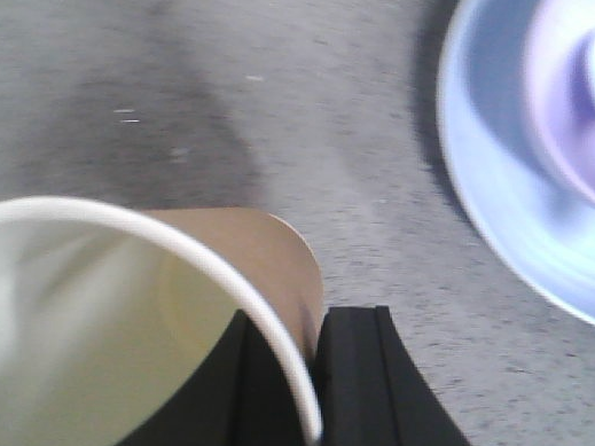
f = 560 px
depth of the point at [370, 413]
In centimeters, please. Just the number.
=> 8
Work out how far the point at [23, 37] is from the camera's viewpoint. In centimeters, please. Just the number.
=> 31
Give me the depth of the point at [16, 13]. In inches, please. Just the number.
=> 12
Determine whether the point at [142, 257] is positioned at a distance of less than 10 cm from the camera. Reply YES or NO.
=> NO
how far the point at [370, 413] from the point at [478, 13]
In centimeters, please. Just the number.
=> 24
